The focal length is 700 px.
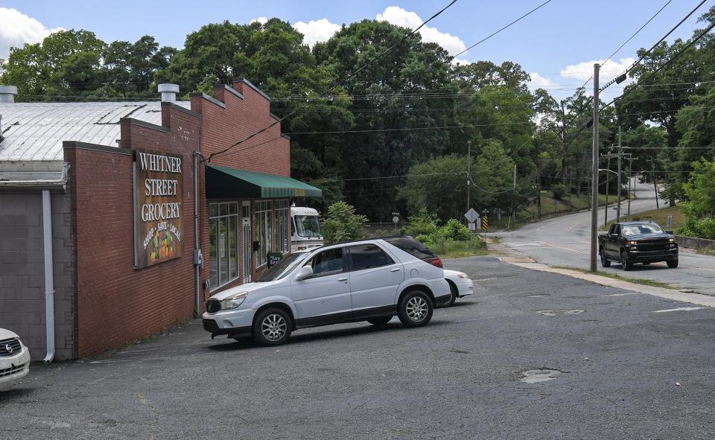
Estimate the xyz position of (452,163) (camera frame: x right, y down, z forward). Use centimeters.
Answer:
(998, -595, 7319)

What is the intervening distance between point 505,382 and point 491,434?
2.05 meters

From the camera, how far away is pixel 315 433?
21.3 feet

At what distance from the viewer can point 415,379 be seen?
28.2 ft

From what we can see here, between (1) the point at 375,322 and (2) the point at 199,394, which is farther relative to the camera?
(1) the point at 375,322

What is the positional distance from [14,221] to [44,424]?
17.8 feet

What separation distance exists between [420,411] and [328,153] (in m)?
63.6

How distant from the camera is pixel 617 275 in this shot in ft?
82.2

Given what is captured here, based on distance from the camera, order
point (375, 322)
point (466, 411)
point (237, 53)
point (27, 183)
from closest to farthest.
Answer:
point (466, 411) < point (27, 183) < point (375, 322) < point (237, 53)

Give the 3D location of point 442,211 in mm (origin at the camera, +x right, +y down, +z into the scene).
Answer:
(9290, -974, 75875)

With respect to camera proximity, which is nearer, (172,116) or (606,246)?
(172,116)

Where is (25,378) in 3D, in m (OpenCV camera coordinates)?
(-4.84, 2.31, 10.16)

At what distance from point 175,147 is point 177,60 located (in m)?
41.5

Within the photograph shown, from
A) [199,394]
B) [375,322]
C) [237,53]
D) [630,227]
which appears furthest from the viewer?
[237,53]

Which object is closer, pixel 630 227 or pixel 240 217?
pixel 240 217

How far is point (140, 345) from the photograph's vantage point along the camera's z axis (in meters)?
13.8

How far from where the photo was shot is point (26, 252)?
37.8 ft

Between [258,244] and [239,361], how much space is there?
1410 centimetres

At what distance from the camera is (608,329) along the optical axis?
11906 mm

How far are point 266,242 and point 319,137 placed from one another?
136 ft

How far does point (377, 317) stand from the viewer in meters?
13.0

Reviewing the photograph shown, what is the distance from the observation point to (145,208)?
1450cm

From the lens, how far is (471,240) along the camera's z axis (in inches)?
2007
